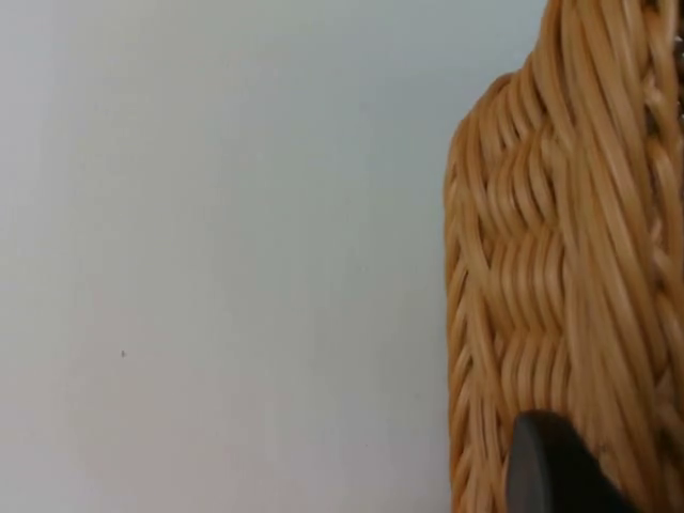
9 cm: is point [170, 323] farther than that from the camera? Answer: Yes.
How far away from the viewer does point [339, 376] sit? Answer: 22.9 cm.
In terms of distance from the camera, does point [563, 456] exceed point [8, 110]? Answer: No.
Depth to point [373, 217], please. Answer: 24.9 cm.
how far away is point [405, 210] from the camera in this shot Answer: 25.4 cm.
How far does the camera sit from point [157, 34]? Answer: 22.2 cm.
